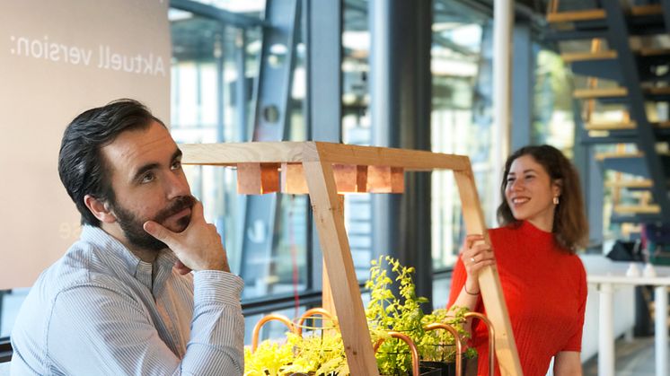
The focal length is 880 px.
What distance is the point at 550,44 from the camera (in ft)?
31.4

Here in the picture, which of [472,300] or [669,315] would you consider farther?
[669,315]

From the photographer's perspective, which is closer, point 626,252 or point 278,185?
point 278,185

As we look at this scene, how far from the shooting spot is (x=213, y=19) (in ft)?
17.8

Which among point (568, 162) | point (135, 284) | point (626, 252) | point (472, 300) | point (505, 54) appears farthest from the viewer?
point (626, 252)

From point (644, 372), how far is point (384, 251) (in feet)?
11.3

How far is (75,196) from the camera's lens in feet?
5.18

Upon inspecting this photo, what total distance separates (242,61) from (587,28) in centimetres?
313

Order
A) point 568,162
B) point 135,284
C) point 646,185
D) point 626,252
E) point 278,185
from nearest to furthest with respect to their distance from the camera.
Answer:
point 135,284, point 278,185, point 568,162, point 626,252, point 646,185

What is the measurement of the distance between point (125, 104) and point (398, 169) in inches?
30.5

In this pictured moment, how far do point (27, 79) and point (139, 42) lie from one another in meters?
0.54

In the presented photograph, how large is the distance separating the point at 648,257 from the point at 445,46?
256 cm

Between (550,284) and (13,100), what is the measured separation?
6.18ft

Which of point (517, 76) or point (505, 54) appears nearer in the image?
point (505, 54)

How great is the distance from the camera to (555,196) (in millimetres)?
3271

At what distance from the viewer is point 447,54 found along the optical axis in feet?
26.2

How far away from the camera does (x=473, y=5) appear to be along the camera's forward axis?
7.80 m

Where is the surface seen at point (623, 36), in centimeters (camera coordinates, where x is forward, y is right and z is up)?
(702, 231, 121)

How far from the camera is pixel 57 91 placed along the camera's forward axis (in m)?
2.93

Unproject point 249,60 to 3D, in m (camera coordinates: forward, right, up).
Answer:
(5.77, -0.56, 0.84)

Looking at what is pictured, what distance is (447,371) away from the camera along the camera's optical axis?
2031 mm

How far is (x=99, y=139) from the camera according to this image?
1539 mm

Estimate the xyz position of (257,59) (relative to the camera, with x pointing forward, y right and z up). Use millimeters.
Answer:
(5770, -511, 844)
